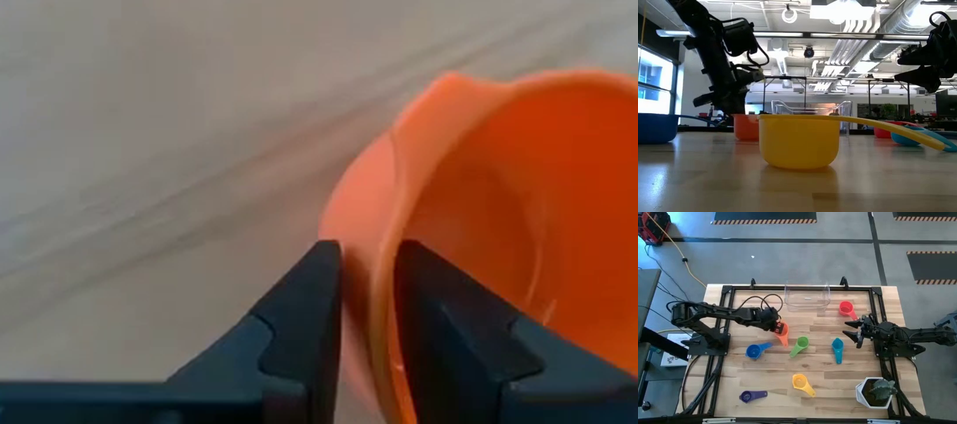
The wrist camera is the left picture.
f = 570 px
**gap between jaw tips and the orange cup at [582, 253], in mm?**
65 millimetres

